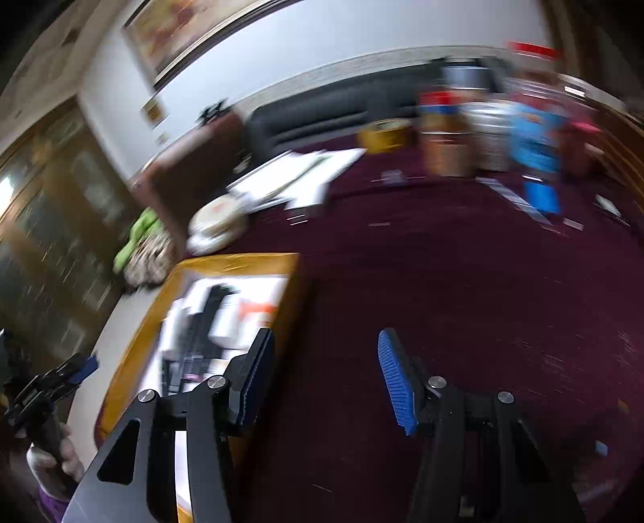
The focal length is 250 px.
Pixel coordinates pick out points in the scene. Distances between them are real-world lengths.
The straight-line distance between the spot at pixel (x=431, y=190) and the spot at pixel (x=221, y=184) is 1.42 m.
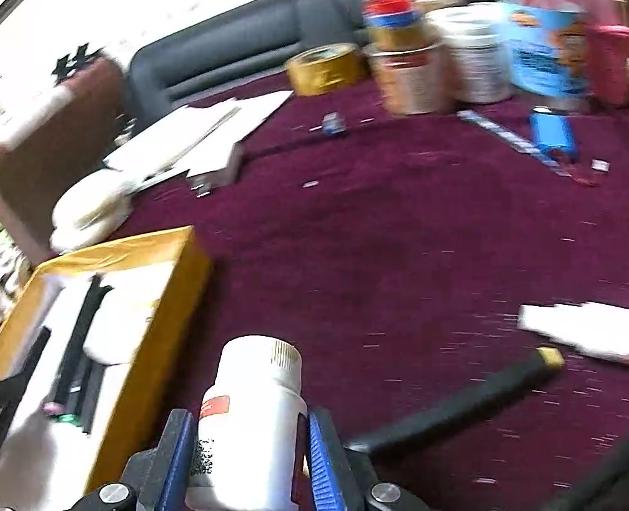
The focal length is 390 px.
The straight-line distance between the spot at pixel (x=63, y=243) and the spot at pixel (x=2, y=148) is 1.03 m.
